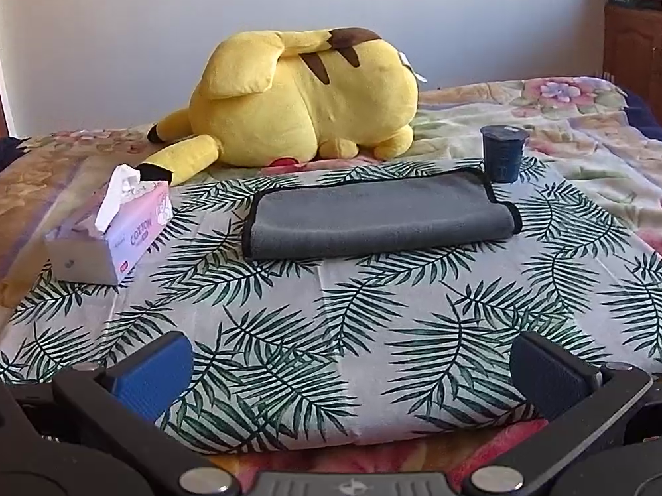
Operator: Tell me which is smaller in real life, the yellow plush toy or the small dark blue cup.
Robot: the small dark blue cup
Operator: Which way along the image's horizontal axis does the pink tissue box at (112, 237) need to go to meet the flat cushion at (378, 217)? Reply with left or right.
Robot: right
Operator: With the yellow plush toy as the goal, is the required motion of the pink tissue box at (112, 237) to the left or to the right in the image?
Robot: right
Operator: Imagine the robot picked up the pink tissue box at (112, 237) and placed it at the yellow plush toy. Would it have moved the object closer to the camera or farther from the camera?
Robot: farther
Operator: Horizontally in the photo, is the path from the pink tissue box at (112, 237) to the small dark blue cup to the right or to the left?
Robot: right
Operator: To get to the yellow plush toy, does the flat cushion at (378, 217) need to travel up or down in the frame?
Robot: up
